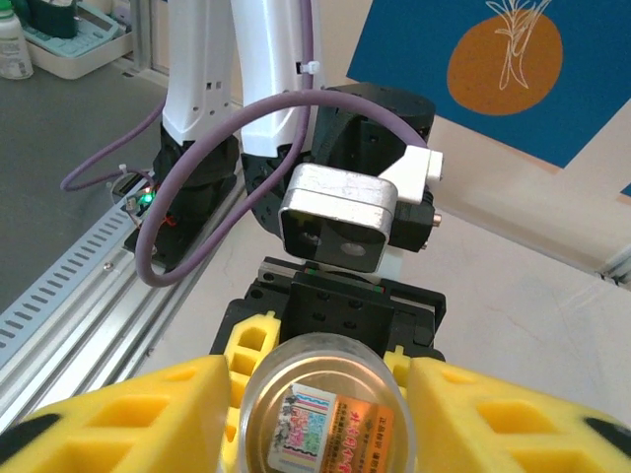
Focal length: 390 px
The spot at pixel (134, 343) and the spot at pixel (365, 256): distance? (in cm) around 34.9 cm
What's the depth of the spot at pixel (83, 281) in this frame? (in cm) around 43.6 cm
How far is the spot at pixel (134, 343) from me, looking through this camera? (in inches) around 16.1 in
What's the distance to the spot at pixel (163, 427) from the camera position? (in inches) around 2.4 in
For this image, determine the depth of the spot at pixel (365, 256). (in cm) around 15.2 cm
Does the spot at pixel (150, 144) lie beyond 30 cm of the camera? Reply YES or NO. YES
